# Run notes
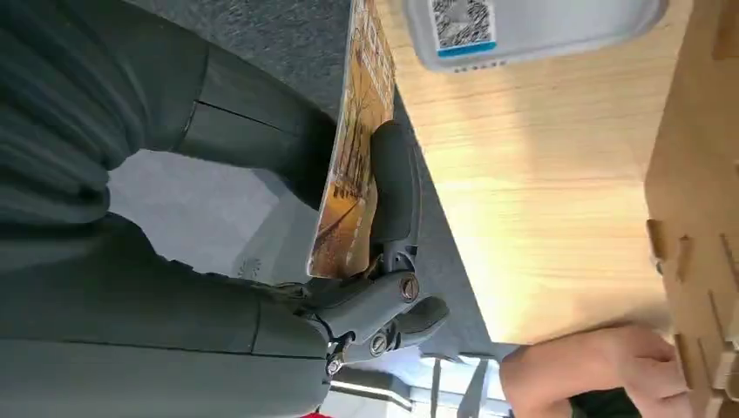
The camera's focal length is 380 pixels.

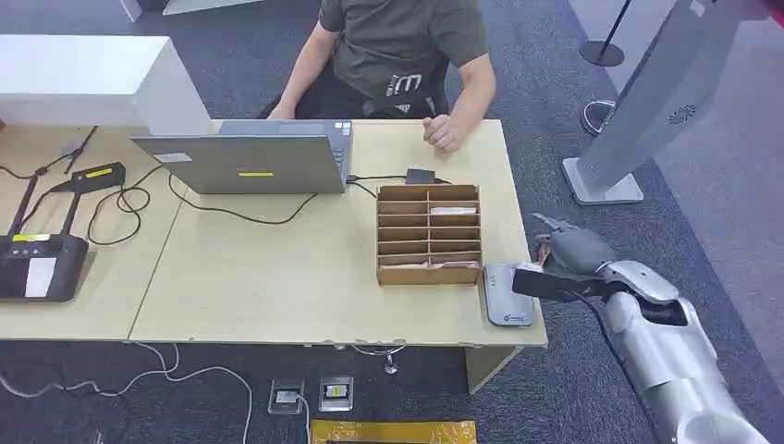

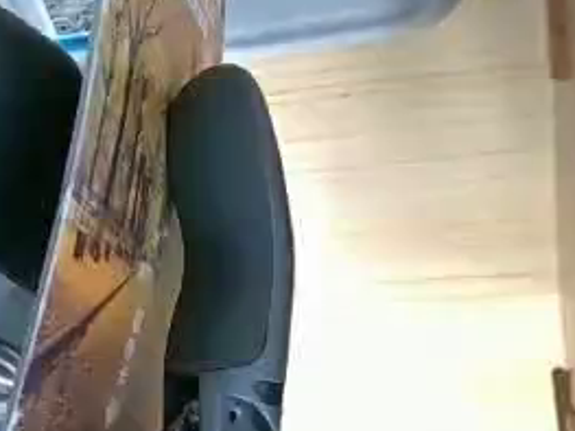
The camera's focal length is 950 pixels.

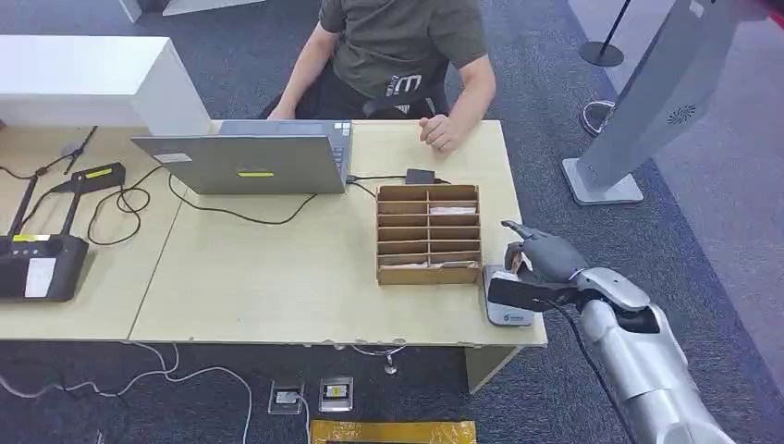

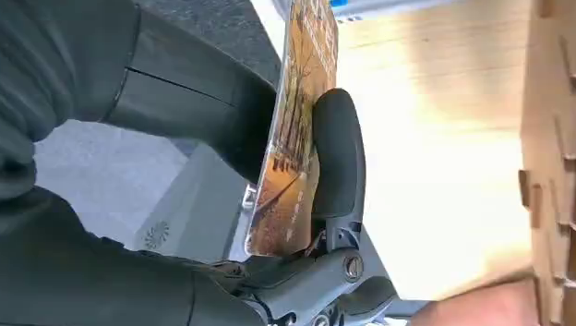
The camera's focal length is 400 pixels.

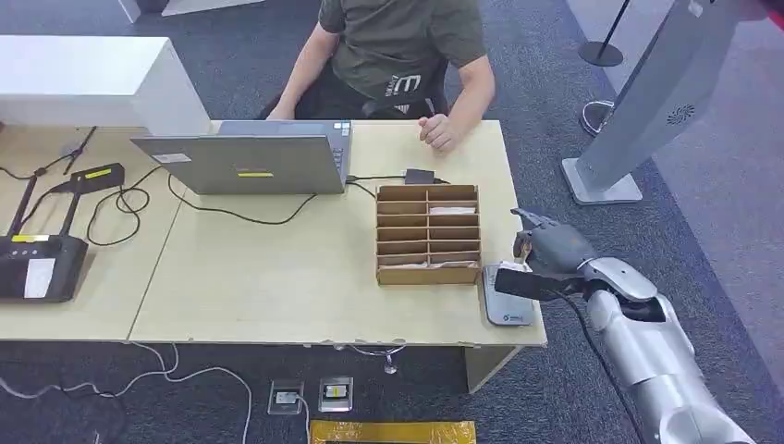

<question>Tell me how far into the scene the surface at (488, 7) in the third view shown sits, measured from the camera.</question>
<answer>about 21.5 cm</answer>
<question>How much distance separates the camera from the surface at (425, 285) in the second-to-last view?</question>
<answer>about 49.4 cm</answer>
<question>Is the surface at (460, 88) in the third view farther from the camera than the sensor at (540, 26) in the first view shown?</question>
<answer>yes</answer>
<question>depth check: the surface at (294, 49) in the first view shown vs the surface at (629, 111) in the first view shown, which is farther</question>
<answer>the surface at (294, 49) in the first view shown</answer>
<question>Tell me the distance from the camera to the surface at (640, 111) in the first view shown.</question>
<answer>about 19.3 cm</answer>
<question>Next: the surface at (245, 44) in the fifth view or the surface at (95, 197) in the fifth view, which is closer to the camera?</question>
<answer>the surface at (245, 44) in the fifth view</answer>
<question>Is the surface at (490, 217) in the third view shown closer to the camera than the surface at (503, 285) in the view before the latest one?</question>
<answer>yes</answer>
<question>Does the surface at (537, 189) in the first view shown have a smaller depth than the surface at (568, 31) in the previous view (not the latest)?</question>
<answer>no</answer>
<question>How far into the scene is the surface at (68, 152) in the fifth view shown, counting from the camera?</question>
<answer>about 210.9 cm</answer>
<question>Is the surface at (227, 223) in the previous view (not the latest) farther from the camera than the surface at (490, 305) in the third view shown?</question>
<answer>yes</answer>
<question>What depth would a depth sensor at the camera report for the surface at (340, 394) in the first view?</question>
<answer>about 520.7 cm</answer>
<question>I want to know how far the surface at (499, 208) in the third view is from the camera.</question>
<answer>about 26.3 cm</answer>
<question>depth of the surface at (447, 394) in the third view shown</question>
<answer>about 33.5 cm</answer>
